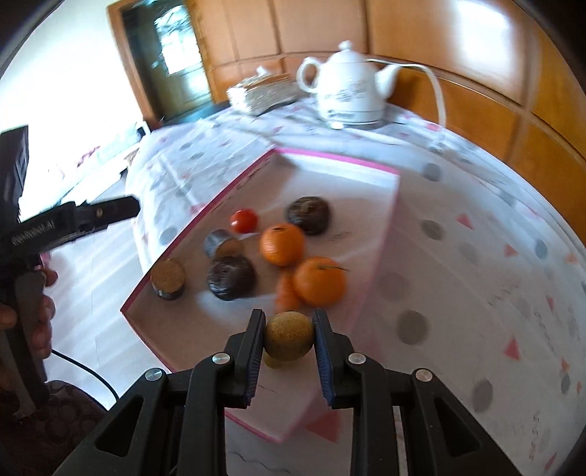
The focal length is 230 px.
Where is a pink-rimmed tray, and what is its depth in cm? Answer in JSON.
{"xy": [186, 329], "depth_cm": 18.4}
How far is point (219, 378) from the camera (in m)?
0.068
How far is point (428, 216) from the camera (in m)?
0.228
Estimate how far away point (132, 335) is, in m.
0.764
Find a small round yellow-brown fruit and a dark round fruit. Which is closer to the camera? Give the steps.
Small round yellow-brown fruit: pixel (289, 331), depth ≈ 10.2 cm
Dark round fruit: pixel (308, 212), depth ≈ 21.6 cm
Comparison: 10.2 < 21.6
Closer: small round yellow-brown fruit
